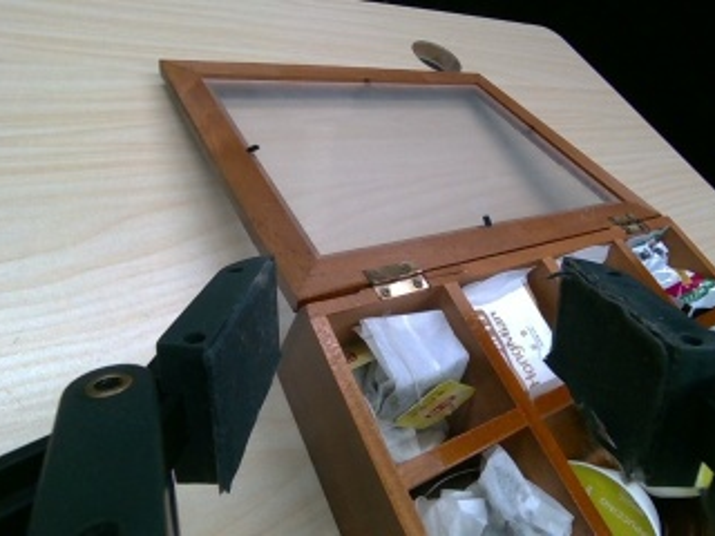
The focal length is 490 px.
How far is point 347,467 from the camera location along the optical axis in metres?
0.163

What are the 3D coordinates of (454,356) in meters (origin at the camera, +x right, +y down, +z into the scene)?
(0.038, 0.034, 0.186)

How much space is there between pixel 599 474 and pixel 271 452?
123 millimetres

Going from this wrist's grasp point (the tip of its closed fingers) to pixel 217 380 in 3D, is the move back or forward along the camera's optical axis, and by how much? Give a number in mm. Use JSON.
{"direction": "back", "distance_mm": 43}

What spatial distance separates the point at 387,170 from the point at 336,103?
6.5 centimetres

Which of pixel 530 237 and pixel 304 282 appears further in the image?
pixel 530 237

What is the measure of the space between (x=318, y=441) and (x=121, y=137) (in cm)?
18.6

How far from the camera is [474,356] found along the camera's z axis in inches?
7.43

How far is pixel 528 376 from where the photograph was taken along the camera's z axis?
0.680ft

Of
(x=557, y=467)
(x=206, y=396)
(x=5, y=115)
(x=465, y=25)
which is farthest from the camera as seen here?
(x=465, y=25)

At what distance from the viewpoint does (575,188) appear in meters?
0.359

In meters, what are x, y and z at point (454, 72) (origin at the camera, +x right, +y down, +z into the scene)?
(0.080, -0.160, 0.393)

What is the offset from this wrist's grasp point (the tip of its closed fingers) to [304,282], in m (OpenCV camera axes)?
(-0.034, -0.002, 0.068)

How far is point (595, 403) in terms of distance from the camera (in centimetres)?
8.4

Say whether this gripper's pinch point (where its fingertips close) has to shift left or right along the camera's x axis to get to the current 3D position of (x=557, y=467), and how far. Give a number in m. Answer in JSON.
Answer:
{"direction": "right", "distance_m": 0.055}

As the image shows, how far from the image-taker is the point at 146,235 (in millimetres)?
226

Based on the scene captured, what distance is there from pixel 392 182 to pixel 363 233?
5.3 centimetres

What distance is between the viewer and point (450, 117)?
0.377m

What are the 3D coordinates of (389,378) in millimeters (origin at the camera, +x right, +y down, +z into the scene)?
(12, 39, 170)

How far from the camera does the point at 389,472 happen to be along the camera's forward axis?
14.6 cm

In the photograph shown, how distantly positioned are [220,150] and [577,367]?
19.2cm

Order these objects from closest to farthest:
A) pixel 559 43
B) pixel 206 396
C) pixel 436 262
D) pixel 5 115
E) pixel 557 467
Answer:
pixel 206 396
pixel 557 467
pixel 436 262
pixel 5 115
pixel 559 43

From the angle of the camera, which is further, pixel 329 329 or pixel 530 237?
pixel 530 237

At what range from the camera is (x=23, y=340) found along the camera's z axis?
0.601 ft

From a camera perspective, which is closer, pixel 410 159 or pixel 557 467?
pixel 557 467

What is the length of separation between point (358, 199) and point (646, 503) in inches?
7.92

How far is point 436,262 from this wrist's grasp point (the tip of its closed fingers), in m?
0.098
